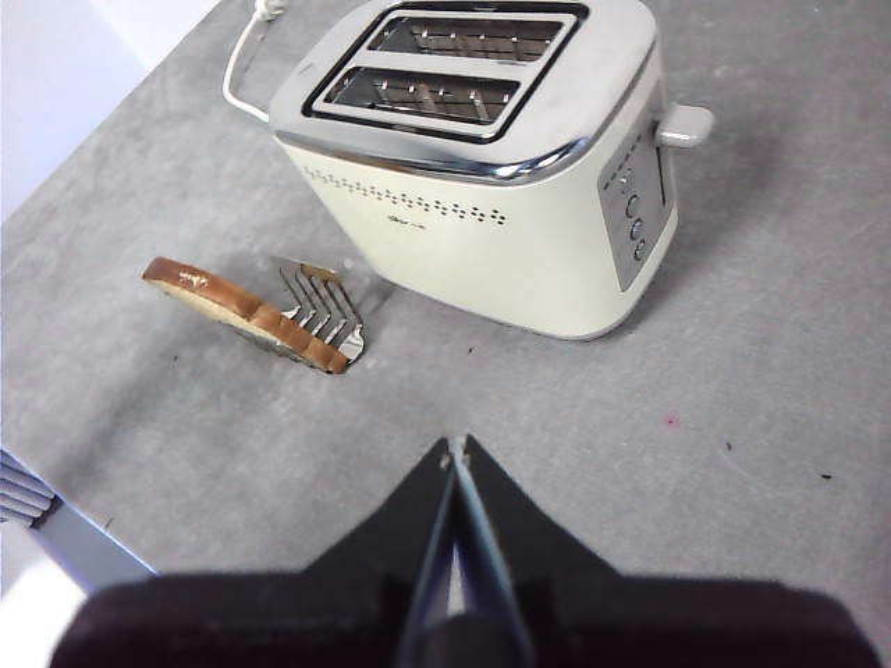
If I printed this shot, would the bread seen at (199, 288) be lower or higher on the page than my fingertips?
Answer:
In the shot, the bread seen at (199, 288) appears higher than the fingertips.
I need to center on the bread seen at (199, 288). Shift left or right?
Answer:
The bread seen at (199, 288)? left.
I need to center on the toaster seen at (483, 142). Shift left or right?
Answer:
The toaster seen at (483, 142)? right.
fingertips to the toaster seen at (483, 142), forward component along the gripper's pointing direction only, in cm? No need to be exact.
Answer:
Around 24cm forward.
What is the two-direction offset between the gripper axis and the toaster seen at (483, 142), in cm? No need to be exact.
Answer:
The gripper should go 1cm right and 5cm up.
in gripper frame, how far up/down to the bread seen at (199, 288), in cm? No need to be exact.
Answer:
Go 5cm down.
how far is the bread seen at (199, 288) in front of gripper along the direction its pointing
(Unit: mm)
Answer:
296mm along the approach axis.
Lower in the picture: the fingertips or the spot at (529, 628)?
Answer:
The spot at (529, 628) is lower in the picture.
